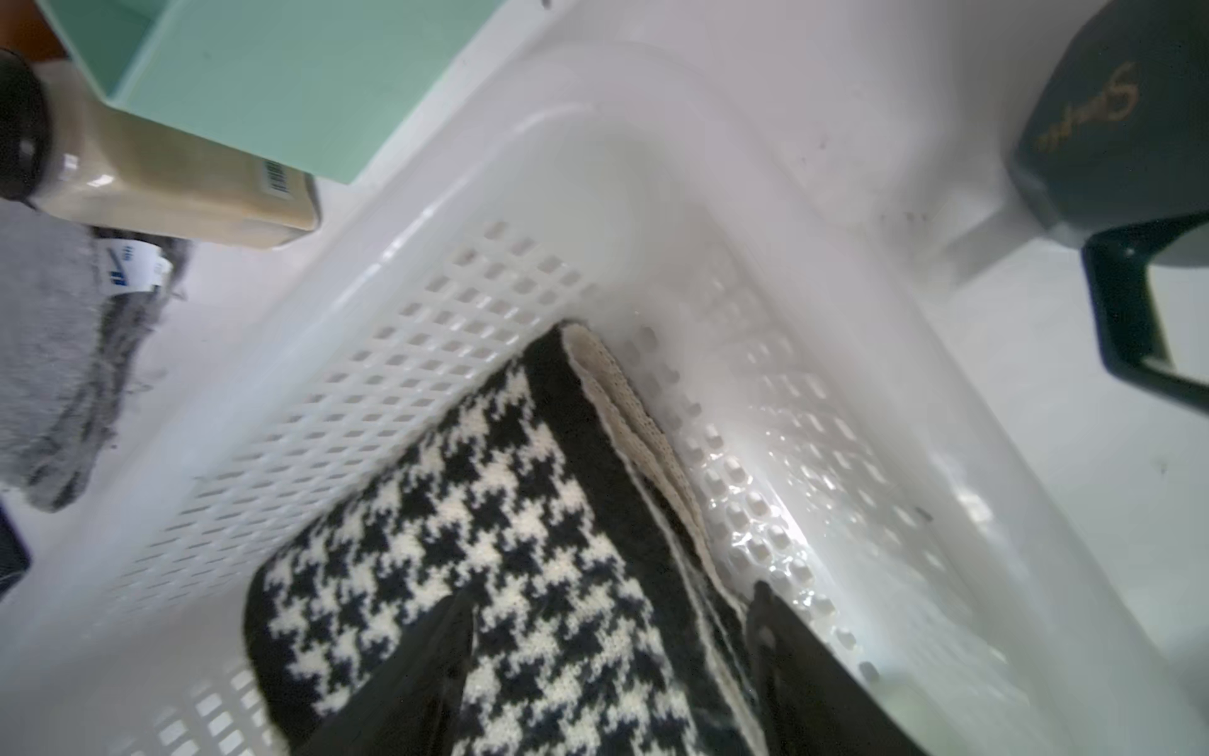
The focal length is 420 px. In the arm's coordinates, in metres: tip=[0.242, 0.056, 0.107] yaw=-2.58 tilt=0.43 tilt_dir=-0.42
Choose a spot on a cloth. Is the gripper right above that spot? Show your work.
Cloth: pixel (535, 505)
Spot straight below the gripper: (639, 530)
Offset right in the image: about -0.036 m
Offset up in the image: about 0.003 m
Image right, in the arm's axes = (cos(yaw), sin(yaw)) = (cos(-2.58), sin(-2.58)) = (-0.846, -0.533)
Image up, in the arm's axes = (-sin(yaw), cos(yaw)) = (0.533, -0.846)
Move = offset right * image right + offset up * image up = -0.036 * (-0.846, -0.533) + 0.003 * (0.533, -0.846) = (0.032, 0.017) m
New position = tip + move = (0.242, 0.056) + (0.032, 0.017) = (0.274, 0.073) m
Distance to move = sqrt(0.032^2 + 0.017^2) = 0.036 m
Lined up (within 0.02 m)? 0.036 >= 0.02, so no
